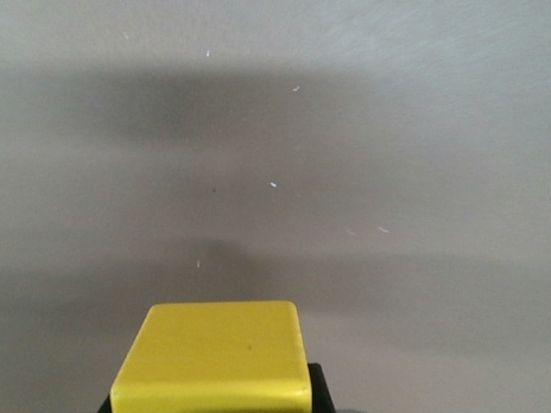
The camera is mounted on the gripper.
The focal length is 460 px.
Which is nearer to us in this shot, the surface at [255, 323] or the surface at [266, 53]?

the surface at [255, 323]

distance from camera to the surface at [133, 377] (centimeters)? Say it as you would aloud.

twelve centimetres

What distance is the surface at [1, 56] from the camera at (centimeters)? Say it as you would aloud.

twenty-two centimetres

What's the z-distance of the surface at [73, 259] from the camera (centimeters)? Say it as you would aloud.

twenty-five centimetres

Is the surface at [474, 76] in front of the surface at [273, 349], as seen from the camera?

nope

